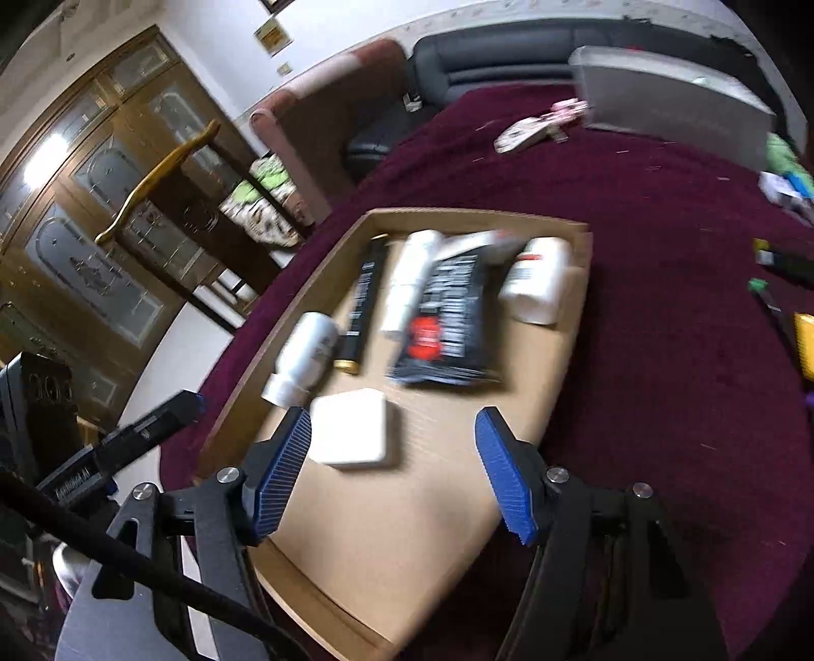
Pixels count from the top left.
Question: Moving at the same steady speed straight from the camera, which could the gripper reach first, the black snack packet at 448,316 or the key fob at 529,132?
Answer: The black snack packet

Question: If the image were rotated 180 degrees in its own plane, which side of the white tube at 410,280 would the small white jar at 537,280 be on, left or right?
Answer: Left

